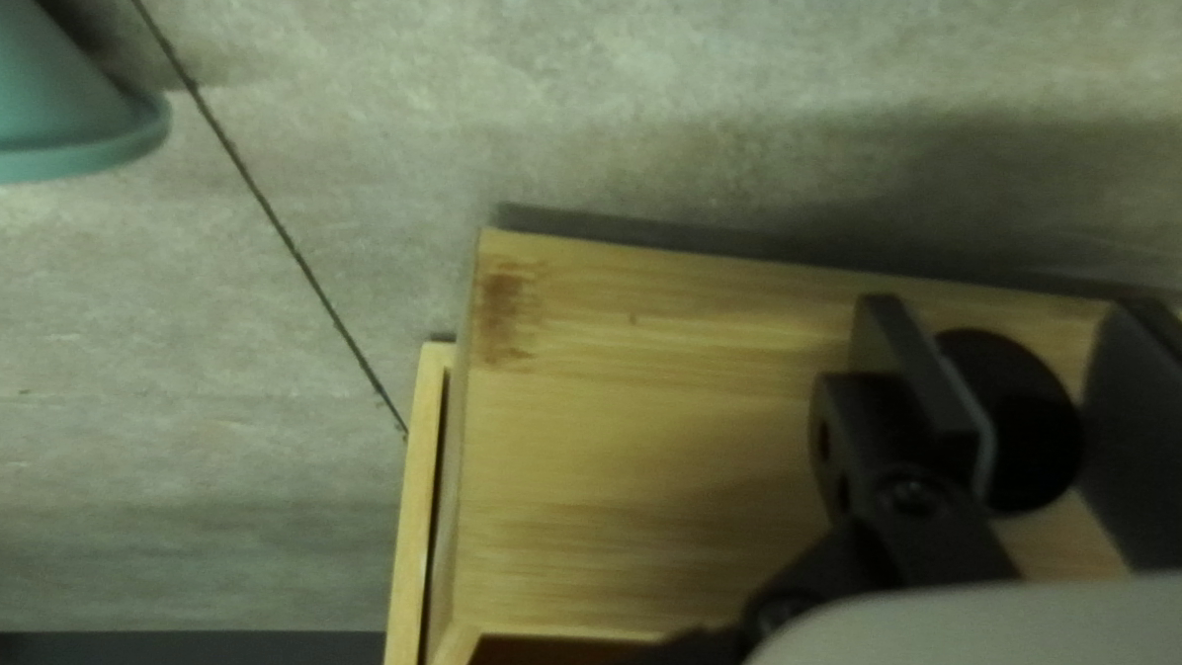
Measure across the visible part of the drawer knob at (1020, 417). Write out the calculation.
True span ≈ 2.8 cm
Edge pixels: (996, 334), (1045, 505)
Span in the image = √((1045 − 996)² + (505 − 334)²) = 178 px
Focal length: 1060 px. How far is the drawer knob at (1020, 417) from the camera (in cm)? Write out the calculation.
Distance = focal length × true span / span in the image = 1060 × 2.8 / 178 = 16.7 cm
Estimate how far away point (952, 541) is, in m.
0.107
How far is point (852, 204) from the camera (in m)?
0.194
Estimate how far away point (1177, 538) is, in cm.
13.3
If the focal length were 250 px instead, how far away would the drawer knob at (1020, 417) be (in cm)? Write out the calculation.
Distance = focal length × true span / span in the image = 250 × 2.8 / 178 = 3.9 cm
